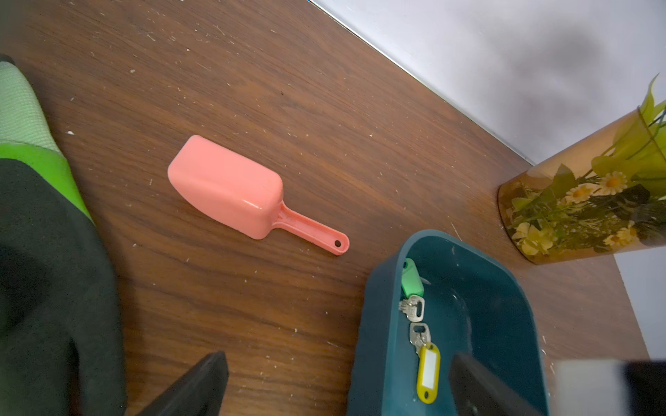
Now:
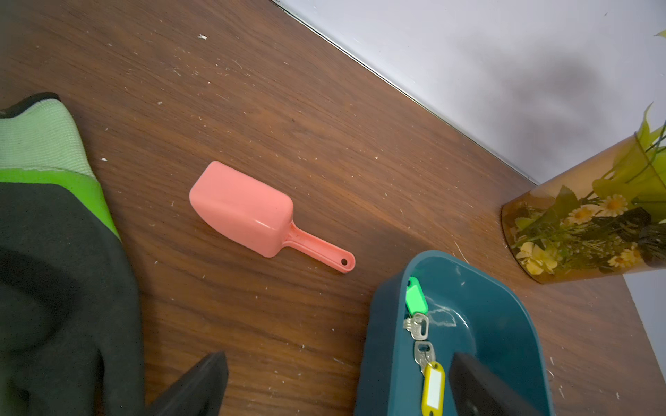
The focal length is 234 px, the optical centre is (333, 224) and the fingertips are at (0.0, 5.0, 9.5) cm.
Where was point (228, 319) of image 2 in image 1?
[215, 304]
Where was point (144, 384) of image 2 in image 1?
[124, 373]
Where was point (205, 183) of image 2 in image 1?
[185, 159]
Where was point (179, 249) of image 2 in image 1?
[159, 230]
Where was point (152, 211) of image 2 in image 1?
[128, 190]
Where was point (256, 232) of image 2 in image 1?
[243, 213]
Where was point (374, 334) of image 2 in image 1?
[369, 318]
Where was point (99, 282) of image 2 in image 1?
[70, 267]
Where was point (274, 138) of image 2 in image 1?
[262, 112]
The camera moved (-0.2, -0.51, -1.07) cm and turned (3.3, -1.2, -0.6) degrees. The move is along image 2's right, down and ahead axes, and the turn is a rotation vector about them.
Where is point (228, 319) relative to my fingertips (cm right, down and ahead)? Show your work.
Match in image 1: (215, 304)
Lens distortion: small
Corrected for the turn = (215, 304) rotated by (-3.3, 1.2, 0.6) degrees = (218, 317)
Shift in x = 218 − 228 = -10 px
Pixels from centre = 218 − 333 = -115 px
Depth = (focal length × move right − pixels from centre × move ahead) ÷ shift = (234 × (-0.2) − (-115) × (-1.07)) ÷ (-10) = (-46.8 − 123.05) ÷ (-10) = -169.85 ÷ (-10) = 17.0 cm
Right of the camera ≈ -7.7 cm
Down from the camera ≈ 6.4 cm
Offset = (right, down, depth) − fingertips = (-7.7, 6.4, 17.0) − (0.0, 5.0, 9.5) = (-7.7, 1.4, 7.5) cm
Between the fingers? no
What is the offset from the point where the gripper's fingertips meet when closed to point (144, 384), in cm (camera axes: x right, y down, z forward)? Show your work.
Match in image 1: (124, 373)
Lens distortion: small
Corrected for the turn = (124, 373) rotated by (-3.3, 1.2, 0.6) degrees = (123, 387)
Shift in x = 123 − 144 = -21 px
Pixels from centre = 123 − 333 = -210 px
Depth = (focal length × move right − pixels from centre × move ahead) ÷ shift = (234 × (-0.2) − (-210) × (-1.07)) ÷ (-21) = (-46.8 − 224.7) ÷ (-21) = -271.5 ÷ (-21) = 12.9 cm
Right of the camera ≈ -10.5 cm
Down from the camera ≈ 8.3 cm
Offset = (right, down, depth) − fingertips = (-10.5, 8.3, 12.9) − (0.0, 5.0, 9.5) = (-10.5, 3.3, 3.4) cm
Between the fingers? no
